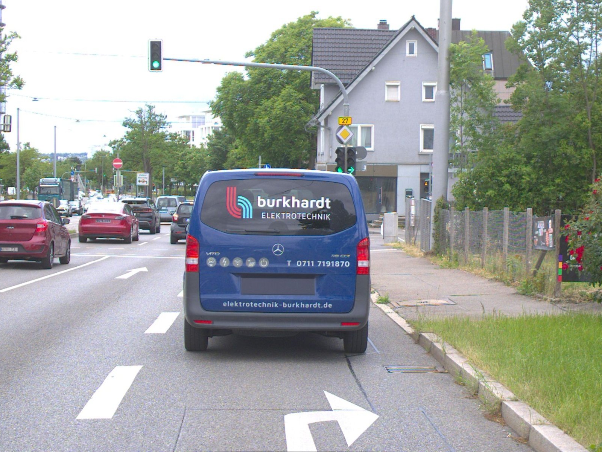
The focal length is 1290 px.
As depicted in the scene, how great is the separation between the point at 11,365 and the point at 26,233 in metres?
15.7

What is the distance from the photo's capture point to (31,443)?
816 cm

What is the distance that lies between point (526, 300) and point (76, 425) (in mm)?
11973

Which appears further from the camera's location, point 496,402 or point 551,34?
point 551,34

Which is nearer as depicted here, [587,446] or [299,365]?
[587,446]

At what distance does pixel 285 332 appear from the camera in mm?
11883

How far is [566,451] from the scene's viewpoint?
7.61 m

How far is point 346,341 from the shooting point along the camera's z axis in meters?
12.8

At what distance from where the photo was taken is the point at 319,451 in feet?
26.8

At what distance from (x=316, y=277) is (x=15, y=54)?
24669 millimetres

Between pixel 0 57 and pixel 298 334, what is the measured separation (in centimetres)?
2457

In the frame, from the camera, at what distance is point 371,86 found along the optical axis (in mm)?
74649

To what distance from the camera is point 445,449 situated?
8.20 metres

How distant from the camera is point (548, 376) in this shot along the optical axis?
10.00m

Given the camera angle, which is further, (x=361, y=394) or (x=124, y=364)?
(x=124, y=364)

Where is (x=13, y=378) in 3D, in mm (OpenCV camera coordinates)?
(-2500, 1320, 11194)

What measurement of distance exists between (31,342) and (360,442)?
21.2 feet

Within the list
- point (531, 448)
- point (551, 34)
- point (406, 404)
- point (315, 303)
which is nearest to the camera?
point (531, 448)

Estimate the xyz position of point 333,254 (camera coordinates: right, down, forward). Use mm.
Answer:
(305, 261, 11964)

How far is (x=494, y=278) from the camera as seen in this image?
24.1m

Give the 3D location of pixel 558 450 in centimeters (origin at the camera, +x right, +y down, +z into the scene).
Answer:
(152, 132, 766)

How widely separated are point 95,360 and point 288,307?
205 cm

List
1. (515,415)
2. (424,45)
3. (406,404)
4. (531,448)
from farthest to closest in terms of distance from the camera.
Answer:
1. (424,45)
2. (406,404)
3. (515,415)
4. (531,448)
